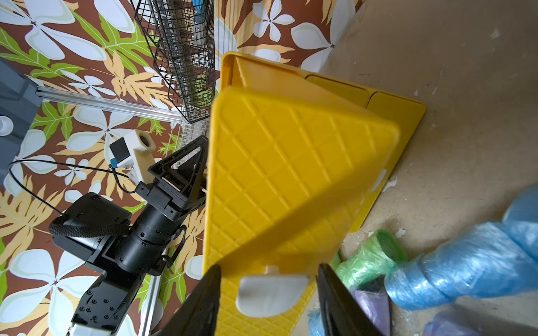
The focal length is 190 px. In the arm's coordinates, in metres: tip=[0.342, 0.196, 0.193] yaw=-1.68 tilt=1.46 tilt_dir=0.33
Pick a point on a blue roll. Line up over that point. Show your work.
Blue roll: at (465, 262)
Spot straight below the gripper: (269, 275)
Error right in the image: about -0.006 m (measured in the arm's xy plane; from this camera angle, the point appears right of the landing spot)
Error up in the image: about 0.016 m
Image right, in the arm's axes = (cos(yaw), sin(yaw)) = (cos(-1.68), sin(-1.68)) = (-0.109, -0.994)
Image up, in the arm's axes = (-sin(yaw), cos(yaw)) = (0.994, -0.109)
Move = error right * image right + error up * image up = -0.006 * (-0.109, -0.994) + 0.016 * (0.994, -0.109) = (0.017, 0.004) m
Target = tip + move = (0.342, 0.196) + (0.017, 0.004) = (0.359, 0.200) m
Length of the move = sqrt(0.017^2 + 0.004^2) = 0.017 m
Lined up to begin with (within 0.02 m)? 0.017 < 0.02, so yes
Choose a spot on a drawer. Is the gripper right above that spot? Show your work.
Drawer: at (291, 162)
Spot straight below the gripper: (269, 275)
Error right in the image: about 0.051 m
Error up in the image: about 0.027 m
Image right, in the arm's axes = (cos(yaw), sin(yaw)) = (cos(-1.68), sin(-1.68)) = (-0.109, -0.994)
Image up, in the arm's axes = (-sin(yaw), cos(yaw)) = (0.994, -0.109)
Move = error right * image right + error up * image up = 0.051 * (-0.109, -0.994) + 0.027 * (0.994, -0.109) = (0.021, -0.054) m
Target = tip + move = (0.342, 0.196) + (0.021, -0.054) = (0.363, 0.142) m
Length of the move = sqrt(0.021^2 + (-0.054)^2) = 0.058 m
Lined up (within 0.02 m)? 0.058 >= 0.02, so no
